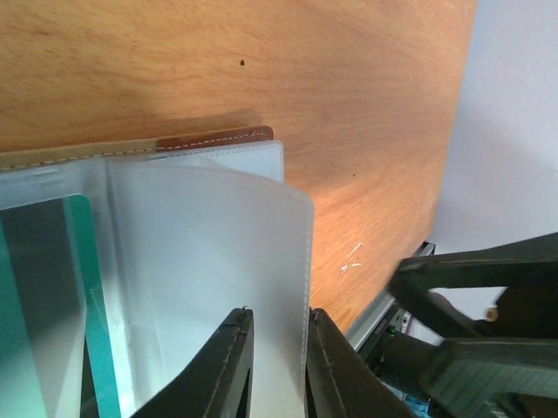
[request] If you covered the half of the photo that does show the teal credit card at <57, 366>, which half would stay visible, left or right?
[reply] Right
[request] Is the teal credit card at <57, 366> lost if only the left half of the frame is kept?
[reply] No
